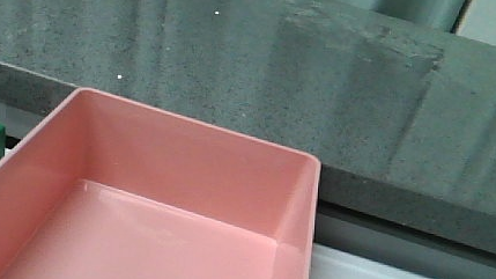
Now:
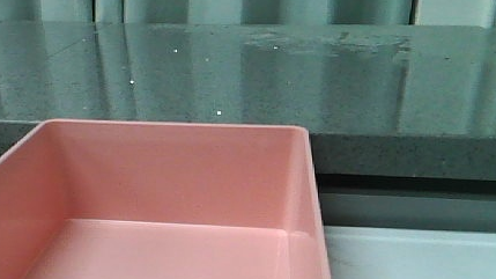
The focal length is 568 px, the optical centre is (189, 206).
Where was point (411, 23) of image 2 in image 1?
[453, 31]
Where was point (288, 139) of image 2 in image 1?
[300, 164]
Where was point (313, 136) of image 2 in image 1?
[324, 167]
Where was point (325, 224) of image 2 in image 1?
[312, 240]
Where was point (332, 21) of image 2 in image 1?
[378, 6]
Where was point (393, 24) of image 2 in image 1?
[436, 29]
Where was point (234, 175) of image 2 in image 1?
[242, 183]
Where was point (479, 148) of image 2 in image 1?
[468, 216]
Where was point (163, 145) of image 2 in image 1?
[185, 140]
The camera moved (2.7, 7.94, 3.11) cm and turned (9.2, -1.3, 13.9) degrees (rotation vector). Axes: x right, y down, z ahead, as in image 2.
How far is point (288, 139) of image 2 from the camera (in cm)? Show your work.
Match in image 1: (300, 164)
Lens distortion: small
Without the rotation = (300, 164) rotated by (-9.2, 1.3, -13.9) degrees = (311, 227)
Parallax in y = 227 - 139 = 88 px
Pixels from centre = 227 - 206 = 21 px
Depth = (focal length * move down - pixels from centre * move ahead) / parallax = (568 * 7.94 - 21 * 3.11) / 88 = (4509.92 - 65.31) / 88 = 4444.61 / 88 = 50.5 cm
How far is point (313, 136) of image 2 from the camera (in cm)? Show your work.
Match in image 1: (324, 167)
Lens distortion: small
Without the rotation = (324, 167) rotated by (-9.2, 1.3, -13.9) degrees = (335, 225)
Parallax in y = 225 - 136 = 89 px
Pixels from centre = 225 - 206 = 19 px
Depth = (focal length * move down - pixels from centre * move ahead) / parallax = (568 * 7.94 - 19 * 3.11) / 89 = (4509.92 - 59.09) / 89 = 4450.83 / 89 = 50.0 cm
